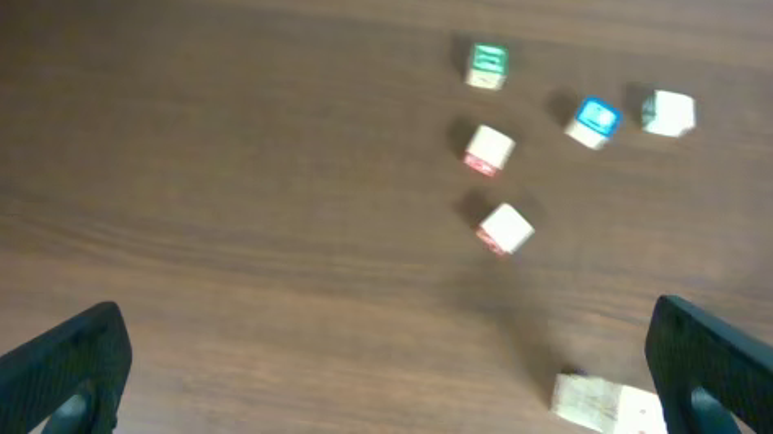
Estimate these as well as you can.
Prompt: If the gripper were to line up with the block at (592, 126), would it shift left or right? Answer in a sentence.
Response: Horizontally, the block at (592, 126) is offset from the gripper to the right.

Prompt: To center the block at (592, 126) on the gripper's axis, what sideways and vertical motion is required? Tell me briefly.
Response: The gripper should go 18.1 cm right and 12.7 cm down.

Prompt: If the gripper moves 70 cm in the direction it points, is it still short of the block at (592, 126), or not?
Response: nope

